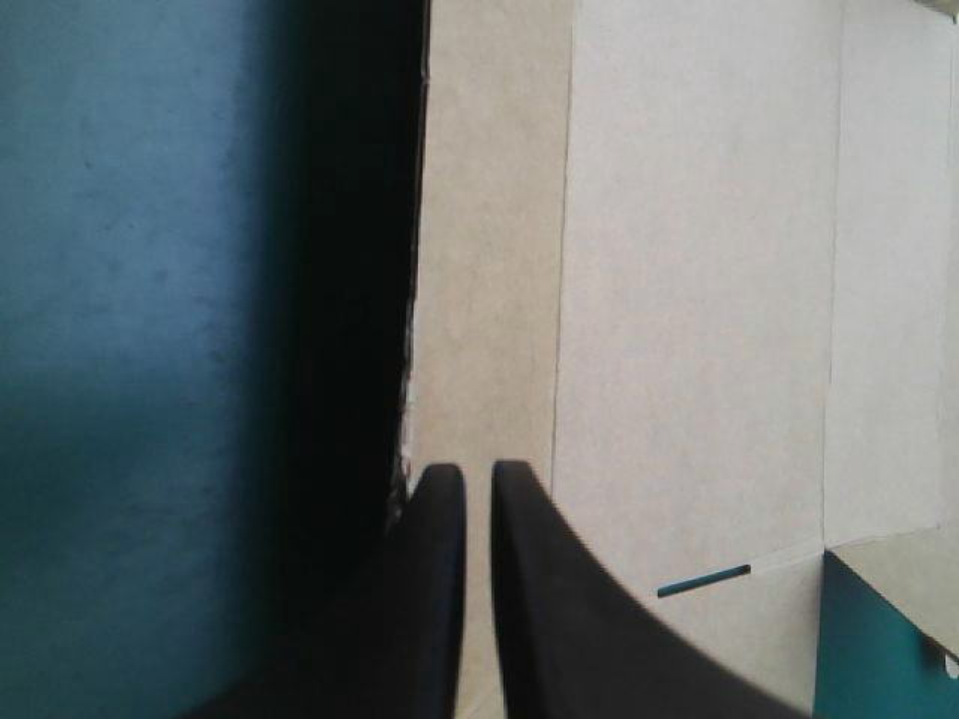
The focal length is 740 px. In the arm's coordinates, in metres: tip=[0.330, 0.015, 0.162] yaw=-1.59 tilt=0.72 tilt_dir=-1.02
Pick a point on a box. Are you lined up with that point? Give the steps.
Box: pixel (690, 300)
Spot straight below the gripper: (273, 449)
Gap right in the picture ≈ 0.173 m
Gap up in the picture ≈ 0.038 m
Picture right, in the arm's axes = (cos(yaw), sin(yaw)) = (cos(-1.59), sin(-1.59)) = (-0.019, -1.000)
Picture up, in the arm's axes = (-sin(yaw), cos(yaw)) = (1.000, -0.019)
Move = gap right × picture right + gap up × picture up = 0.173 × (-0.019, -1.000) + 0.038 × (1.000, -0.019) = (0.035, -0.174) m
New position = tip + move = (0.330, 0.015) + (0.035, -0.174) = (0.365, -0.159) m
Length of the move = √(0.035² + (-0.174)²) = 0.177 m
Lined up (within 0.02 m)? 0.177 ≥ 0.02, so no
